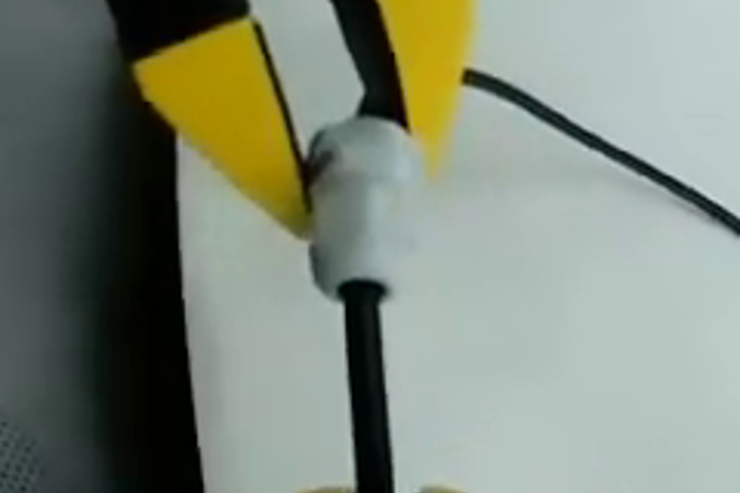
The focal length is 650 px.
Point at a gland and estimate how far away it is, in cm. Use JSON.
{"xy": [359, 201], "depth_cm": 11.7}
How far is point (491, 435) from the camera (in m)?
0.215
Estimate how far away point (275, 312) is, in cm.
22.1
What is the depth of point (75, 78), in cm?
24.7
